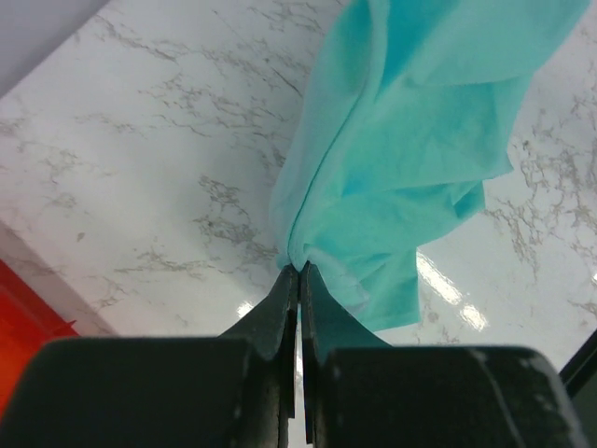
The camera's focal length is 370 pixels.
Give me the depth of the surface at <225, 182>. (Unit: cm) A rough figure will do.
43 centimeters

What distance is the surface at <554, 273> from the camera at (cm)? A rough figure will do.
46 centimeters

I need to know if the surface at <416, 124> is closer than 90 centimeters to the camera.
Yes

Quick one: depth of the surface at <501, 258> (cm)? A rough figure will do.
45 centimeters

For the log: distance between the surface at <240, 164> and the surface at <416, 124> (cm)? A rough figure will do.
21 centimeters

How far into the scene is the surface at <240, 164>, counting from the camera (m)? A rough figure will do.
0.43 meters

